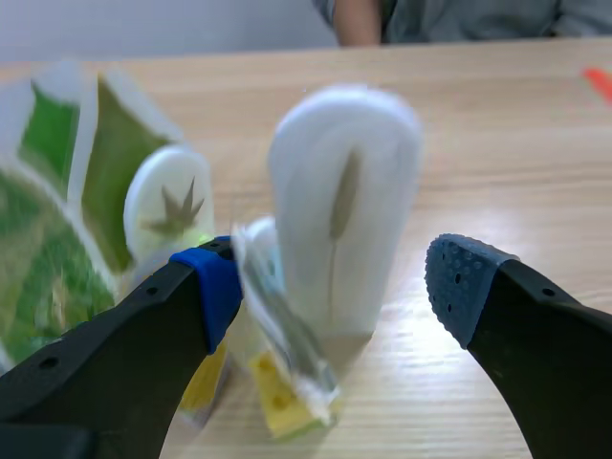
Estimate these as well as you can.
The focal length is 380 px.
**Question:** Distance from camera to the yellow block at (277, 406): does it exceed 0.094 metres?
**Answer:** Yep.

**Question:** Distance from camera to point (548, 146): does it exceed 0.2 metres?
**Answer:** Yep.

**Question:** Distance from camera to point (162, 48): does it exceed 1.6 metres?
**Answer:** Nope.

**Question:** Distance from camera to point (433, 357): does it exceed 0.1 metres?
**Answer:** Yep.

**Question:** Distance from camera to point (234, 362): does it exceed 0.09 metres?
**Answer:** Yep.

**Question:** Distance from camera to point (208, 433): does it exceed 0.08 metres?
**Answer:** Yep.

